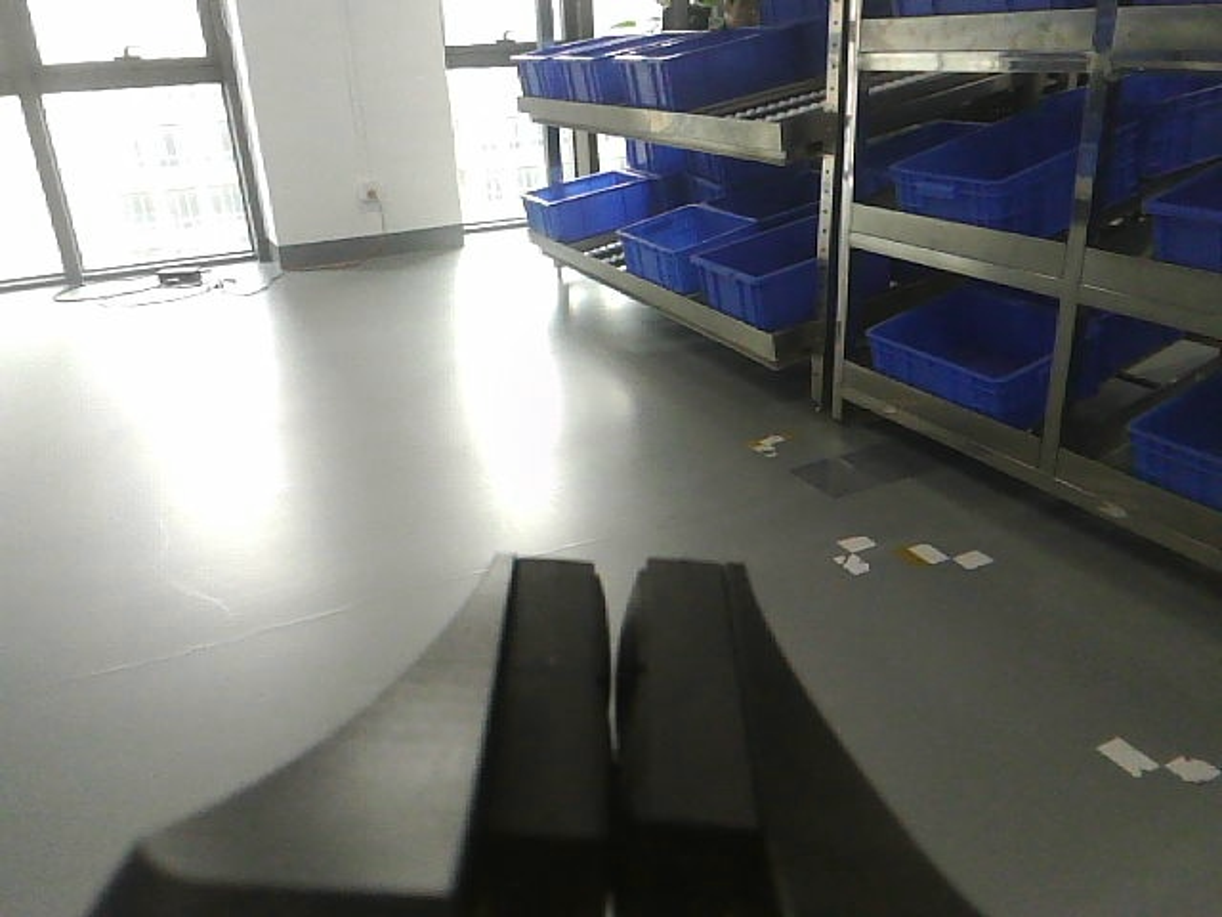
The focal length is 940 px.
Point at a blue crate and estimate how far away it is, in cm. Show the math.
Pixel: (659, 247)
Edge pixels: (628, 270), (754, 226)
Span in the image = sqrt((754 - 628)^2 + (270 - 226)^2) = 133 px
True span ≈ 45.1 cm
Distance = focal length * true span / span in the image = 940 * 45.1 / 133 = 318.8 cm
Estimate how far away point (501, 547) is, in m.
2.01
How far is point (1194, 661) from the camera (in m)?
1.52
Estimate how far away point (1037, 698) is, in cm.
146.7
